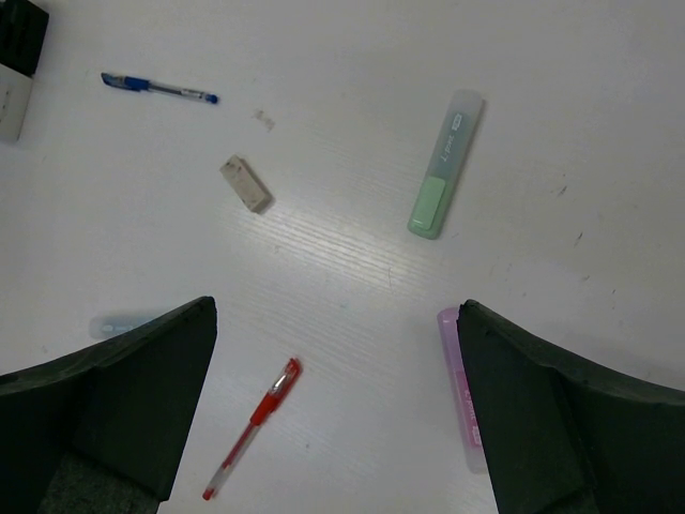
Prompt: In this image, how far are the gripper's fingertips from the red pen at x=254, y=427? Report lengths in cm. No need to be exact. Write numbers in words.
Response: Twenty-six centimetres

Prompt: Give the straight-line distance between the beige eraser at x=245, y=183 and the tool tip. Report lengths in cm. No need to be exact. Write numbers in words.
Response: Twenty-six centimetres

Prompt: What lateral offset separates the lilac marker at x=460, y=398 from the gripper's fingertips? Report lengths in cm. No need to be exact. Write numbers in words.
Response: Right by eight centimetres

Prompt: How far is it from the fingertips to the pale-green marker at x=445, y=163? Report lengths in cm. No need to be exact. Write numbers in words.
Response: Twenty-one centimetres

Prompt: How far must the end effector move forward until its tips are level with the lilac marker at x=460, y=398? Report lengths in cm. No need to be exact. Write numbers in words.
Response: Four centimetres

Prompt: For alignment with the blue pen at x=158, y=88, would you move the gripper left or right?
Response: Left

Prompt: how much further forward from the gripper tips to the blue pen at x=158, y=88
Report lengths in cm. No need to be exact. Write numbers in words.
Response: Thirty-two centimetres

